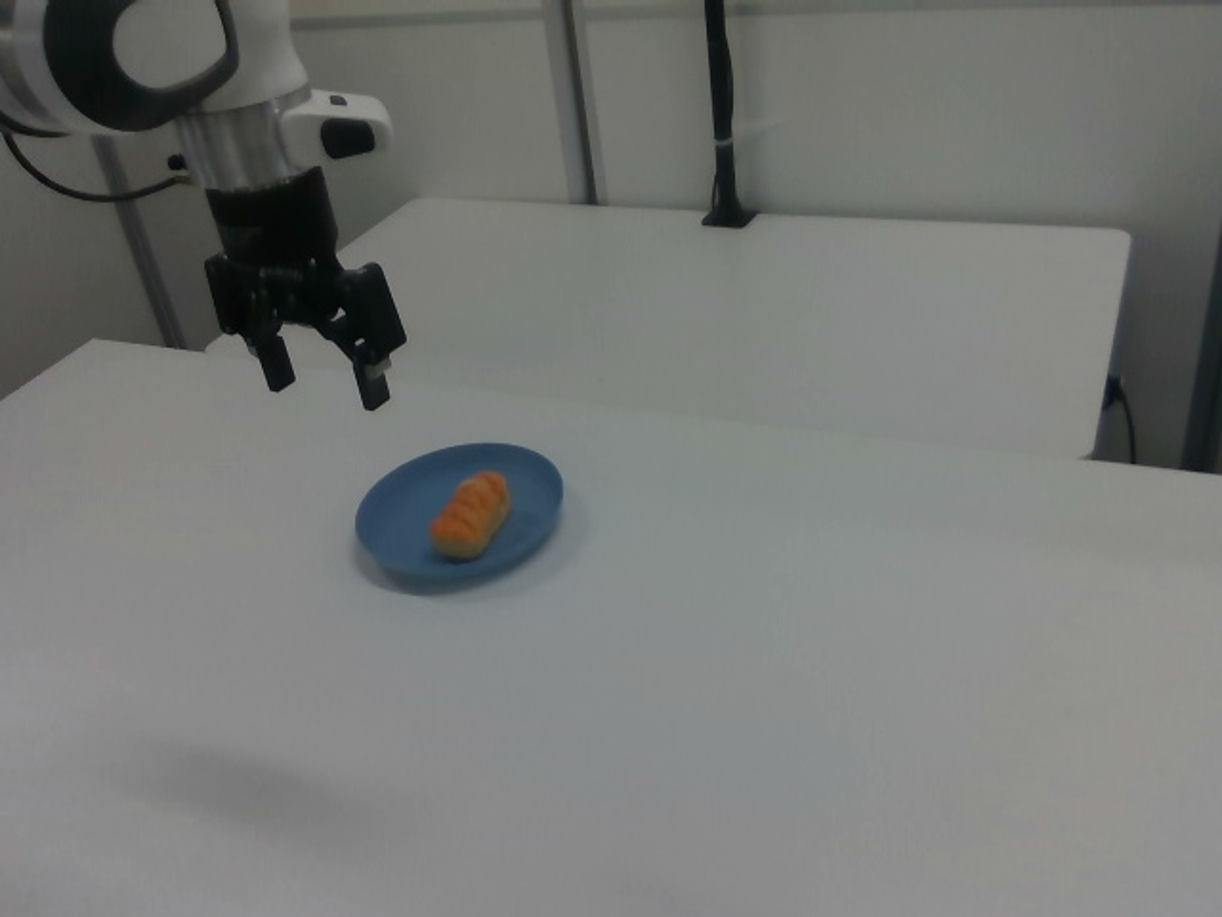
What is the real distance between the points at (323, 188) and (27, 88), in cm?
19.1
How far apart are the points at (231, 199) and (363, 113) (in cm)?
10.2
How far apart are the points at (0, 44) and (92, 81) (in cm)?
5.3
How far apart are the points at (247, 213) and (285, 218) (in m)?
0.023
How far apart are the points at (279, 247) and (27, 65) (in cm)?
18.2
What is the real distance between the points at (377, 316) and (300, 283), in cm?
5.8
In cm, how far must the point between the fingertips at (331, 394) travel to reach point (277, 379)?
4.5
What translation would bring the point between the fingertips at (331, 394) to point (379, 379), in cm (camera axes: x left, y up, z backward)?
-4.3, 0.8, 4.2
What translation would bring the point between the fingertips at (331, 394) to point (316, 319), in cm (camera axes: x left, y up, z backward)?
-0.5, 4.6, 6.3
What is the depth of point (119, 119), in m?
0.618
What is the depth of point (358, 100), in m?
0.747
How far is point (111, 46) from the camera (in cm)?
59.3
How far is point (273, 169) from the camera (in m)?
0.712
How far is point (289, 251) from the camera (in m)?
0.744
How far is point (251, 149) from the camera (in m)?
0.702
